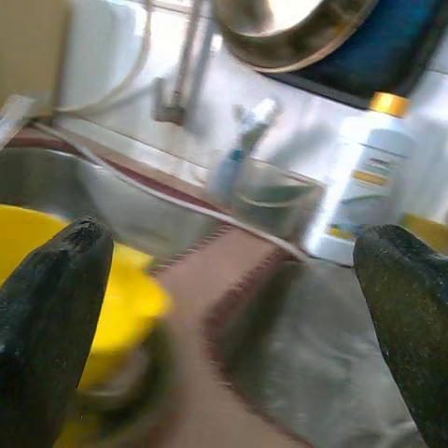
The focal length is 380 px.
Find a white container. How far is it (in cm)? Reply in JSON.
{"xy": [356, 204], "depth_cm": 49.0}
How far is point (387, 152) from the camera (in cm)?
46.6
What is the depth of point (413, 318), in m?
0.073
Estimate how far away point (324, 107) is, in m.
0.571
